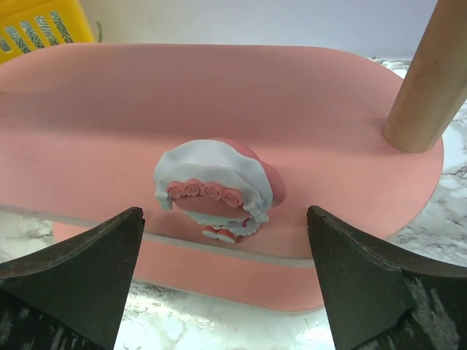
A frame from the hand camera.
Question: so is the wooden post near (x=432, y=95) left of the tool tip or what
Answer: nope

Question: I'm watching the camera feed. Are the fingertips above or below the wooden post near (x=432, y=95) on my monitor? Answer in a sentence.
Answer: In the image, the fingertips are below the wooden post near (x=432, y=95).

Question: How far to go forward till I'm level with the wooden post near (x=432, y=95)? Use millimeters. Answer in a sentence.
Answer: Along where the gripper points, the separation between its tips and the wooden post near (x=432, y=95) is 36 millimeters.

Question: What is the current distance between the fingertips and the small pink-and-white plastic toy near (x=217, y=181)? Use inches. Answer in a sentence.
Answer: The distance from the fingertips to the small pink-and-white plastic toy near (x=217, y=181) is 1.8 inches.

